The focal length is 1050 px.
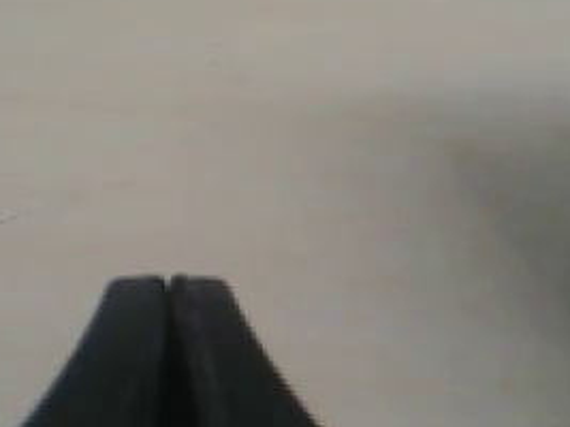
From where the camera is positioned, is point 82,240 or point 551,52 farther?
point 551,52

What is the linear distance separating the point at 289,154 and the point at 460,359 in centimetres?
10.7

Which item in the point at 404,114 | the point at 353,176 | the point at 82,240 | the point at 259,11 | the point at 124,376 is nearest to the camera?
the point at 124,376

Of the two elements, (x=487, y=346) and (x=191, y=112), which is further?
(x=191, y=112)

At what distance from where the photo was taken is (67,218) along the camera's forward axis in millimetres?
371

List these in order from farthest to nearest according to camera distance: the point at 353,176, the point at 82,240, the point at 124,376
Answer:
the point at 353,176
the point at 82,240
the point at 124,376

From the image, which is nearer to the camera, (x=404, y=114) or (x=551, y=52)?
(x=404, y=114)

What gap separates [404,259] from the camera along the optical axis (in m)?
0.392

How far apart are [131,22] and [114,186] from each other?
114 millimetres

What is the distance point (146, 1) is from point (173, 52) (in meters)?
0.043

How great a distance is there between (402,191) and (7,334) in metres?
0.167

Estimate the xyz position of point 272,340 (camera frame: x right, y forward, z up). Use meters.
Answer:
(-0.005, 0.351, -0.041)

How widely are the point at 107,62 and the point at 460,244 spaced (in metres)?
0.163

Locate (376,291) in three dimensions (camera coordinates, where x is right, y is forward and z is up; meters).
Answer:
(0.031, 0.378, -0.026)

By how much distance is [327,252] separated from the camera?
387mm

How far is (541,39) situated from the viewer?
1.738 ft

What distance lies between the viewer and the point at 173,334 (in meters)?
0.102

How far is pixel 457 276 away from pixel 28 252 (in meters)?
0.152

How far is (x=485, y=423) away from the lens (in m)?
0.346

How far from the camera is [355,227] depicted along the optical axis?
399mm

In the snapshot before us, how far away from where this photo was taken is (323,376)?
0.345m

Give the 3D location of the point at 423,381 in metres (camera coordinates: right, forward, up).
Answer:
(0.043, 0.354, -0.052)

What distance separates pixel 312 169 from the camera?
419mm
